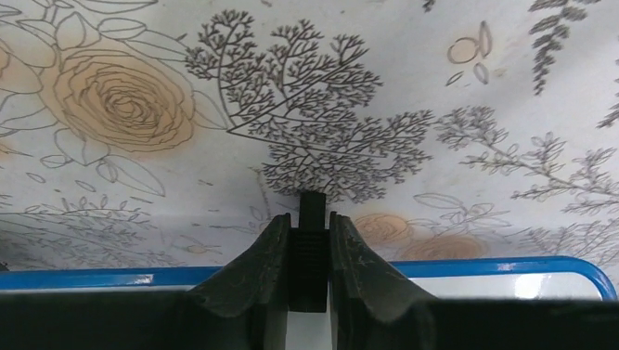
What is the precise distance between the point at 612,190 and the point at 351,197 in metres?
0.097

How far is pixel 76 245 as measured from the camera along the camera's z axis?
18.0cm

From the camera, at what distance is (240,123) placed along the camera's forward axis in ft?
0.380

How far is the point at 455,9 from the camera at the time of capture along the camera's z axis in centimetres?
8.6

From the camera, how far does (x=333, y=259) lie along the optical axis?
106mm

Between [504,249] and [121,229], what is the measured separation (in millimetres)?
170

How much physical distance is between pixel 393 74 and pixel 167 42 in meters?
0.055

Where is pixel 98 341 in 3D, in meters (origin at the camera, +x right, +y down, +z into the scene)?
(-0.017, 0.013, 0.032)

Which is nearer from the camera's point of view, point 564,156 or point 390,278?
point 390,278

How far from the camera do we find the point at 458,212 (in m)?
0.155

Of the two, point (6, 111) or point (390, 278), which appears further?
point (6, 111)

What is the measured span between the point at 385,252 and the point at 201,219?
0.274ft

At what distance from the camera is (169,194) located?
0.479 ft

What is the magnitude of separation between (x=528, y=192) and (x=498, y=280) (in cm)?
4.5

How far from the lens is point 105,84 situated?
10.5 cm

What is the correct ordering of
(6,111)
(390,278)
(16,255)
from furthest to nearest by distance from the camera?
1. (16,255)
2. (6,111)
3. (390,278)

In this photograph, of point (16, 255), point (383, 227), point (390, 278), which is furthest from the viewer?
point (16, 255)

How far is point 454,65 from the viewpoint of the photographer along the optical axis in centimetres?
9.8

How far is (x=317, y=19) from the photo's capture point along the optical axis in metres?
0.089

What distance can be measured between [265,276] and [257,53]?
0.052 meters

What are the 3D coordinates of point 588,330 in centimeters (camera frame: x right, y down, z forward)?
(2.3, 1.3, 3.1)

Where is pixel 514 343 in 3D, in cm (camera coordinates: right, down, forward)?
(1.6, 1.3, 3.1)

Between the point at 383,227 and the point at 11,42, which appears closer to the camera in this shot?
the point at 11,42
